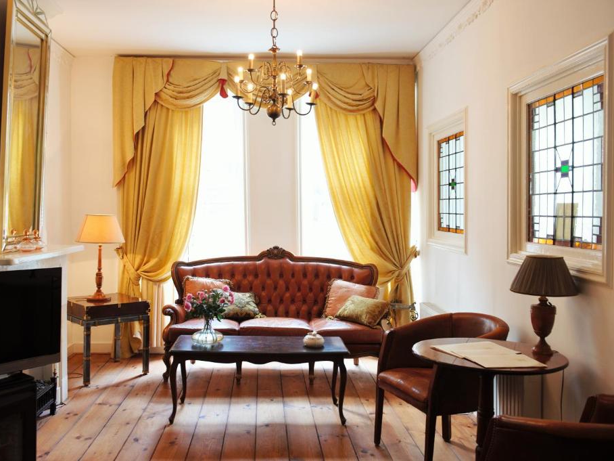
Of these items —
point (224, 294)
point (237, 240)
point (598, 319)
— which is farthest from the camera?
point (237, 240)

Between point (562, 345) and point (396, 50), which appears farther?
point (396, 50)

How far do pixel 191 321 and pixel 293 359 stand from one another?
1463 mm

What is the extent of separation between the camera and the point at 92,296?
5057 mm

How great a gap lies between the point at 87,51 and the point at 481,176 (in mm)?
4050

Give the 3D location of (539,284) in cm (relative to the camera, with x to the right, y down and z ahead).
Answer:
(120, 28, 295)

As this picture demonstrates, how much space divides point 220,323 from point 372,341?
1356mm

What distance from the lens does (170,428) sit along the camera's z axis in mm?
3855

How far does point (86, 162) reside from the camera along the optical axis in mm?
5849

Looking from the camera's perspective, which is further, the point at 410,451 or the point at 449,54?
the point at 449,54

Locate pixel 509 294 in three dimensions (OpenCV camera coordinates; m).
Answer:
(1.34, 0.42, 3.79)

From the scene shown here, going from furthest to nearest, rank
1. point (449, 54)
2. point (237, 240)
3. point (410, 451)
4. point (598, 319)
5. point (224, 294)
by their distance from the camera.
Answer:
1. point (237, 240)
2. point (449, 54)
3. point (224, 294)
4. point (410, 451)
5. point (598, 319)

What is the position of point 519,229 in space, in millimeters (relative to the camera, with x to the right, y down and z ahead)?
(1405, -9, 3773)

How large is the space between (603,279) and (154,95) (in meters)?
4.53

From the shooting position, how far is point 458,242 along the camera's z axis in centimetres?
495

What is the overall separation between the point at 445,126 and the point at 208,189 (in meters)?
2.53

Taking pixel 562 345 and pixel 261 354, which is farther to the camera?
pixel 261 354

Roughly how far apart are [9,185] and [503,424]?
3276mm

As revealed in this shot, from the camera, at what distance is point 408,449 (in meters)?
3.56

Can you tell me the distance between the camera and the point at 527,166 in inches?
145

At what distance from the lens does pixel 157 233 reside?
19.1ft

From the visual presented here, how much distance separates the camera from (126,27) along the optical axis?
4967 millimetres

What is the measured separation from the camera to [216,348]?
4.02 m
